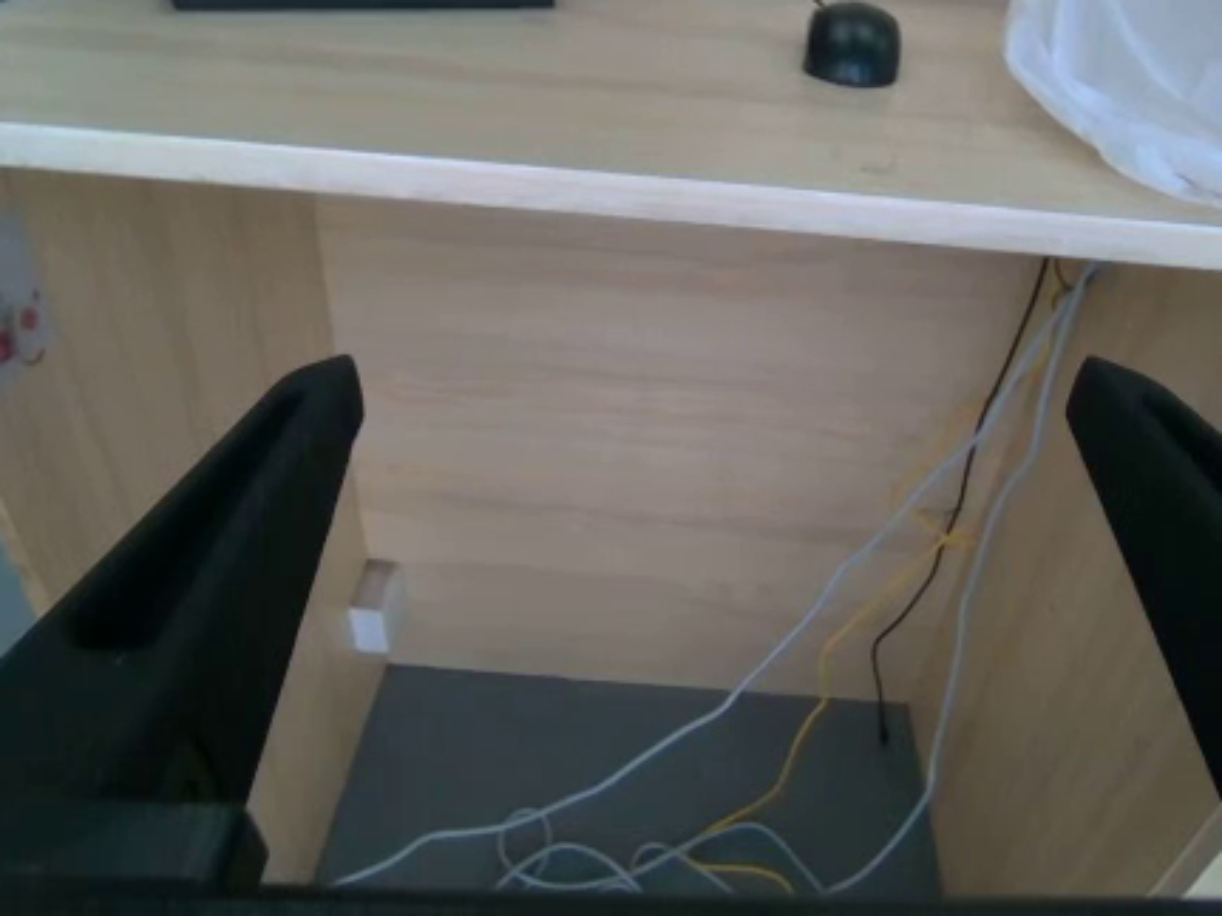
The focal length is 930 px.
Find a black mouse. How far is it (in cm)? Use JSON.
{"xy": [849, 43], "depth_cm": 49.9}
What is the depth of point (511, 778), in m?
1.25
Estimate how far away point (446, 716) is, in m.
1.31
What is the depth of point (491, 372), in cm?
102.9
